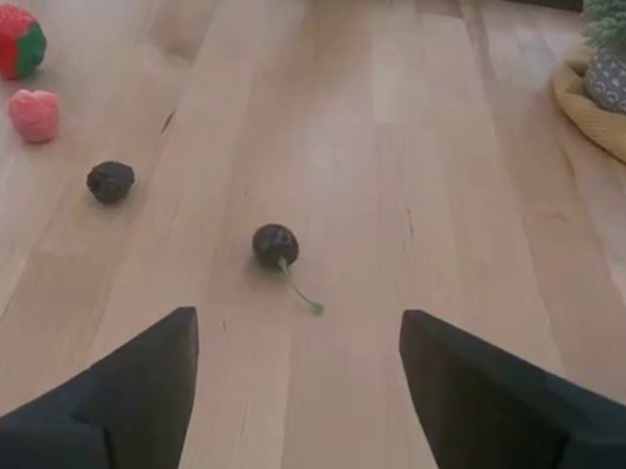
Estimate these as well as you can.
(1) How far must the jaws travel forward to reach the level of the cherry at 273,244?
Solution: 141 millimetres in the pointing direction.
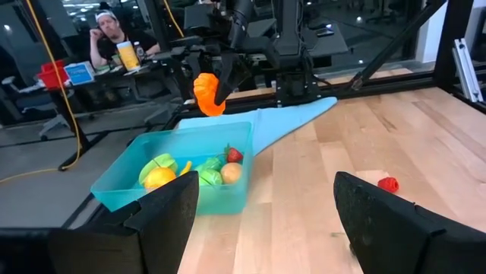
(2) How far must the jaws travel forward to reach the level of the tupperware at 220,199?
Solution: 216 millimetres in the pointing direction.
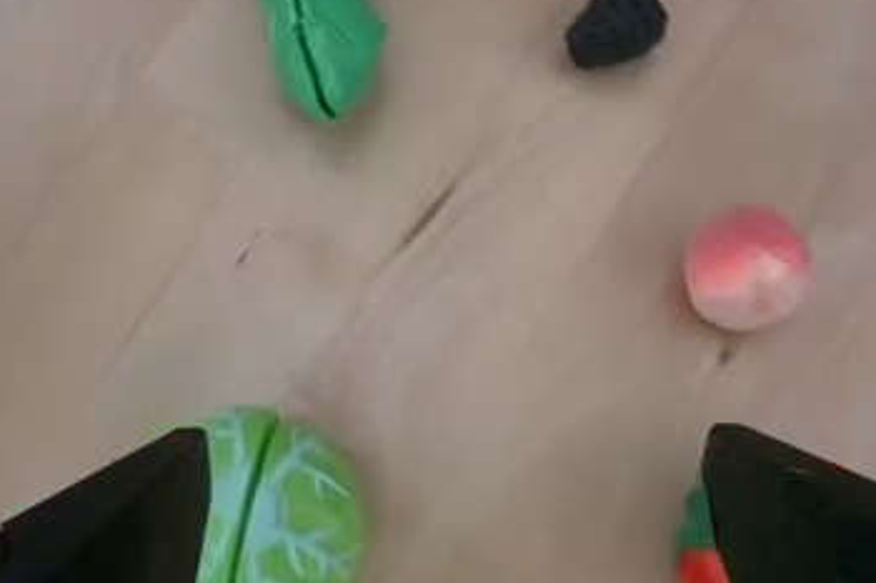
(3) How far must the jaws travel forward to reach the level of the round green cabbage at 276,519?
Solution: 52 millimetres in the pointing direction.
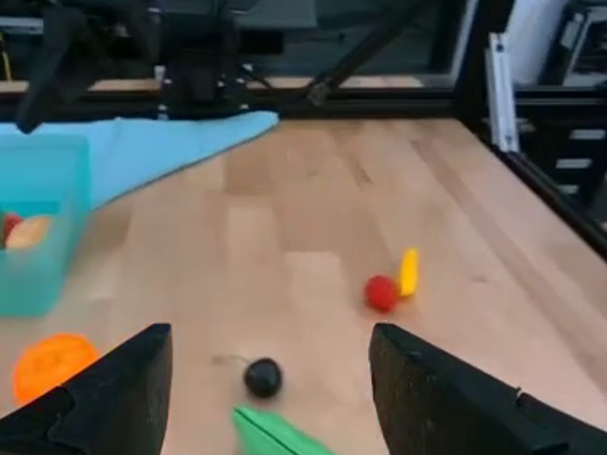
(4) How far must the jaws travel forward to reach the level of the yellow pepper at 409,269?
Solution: 288 millimetres in the pointing direction.
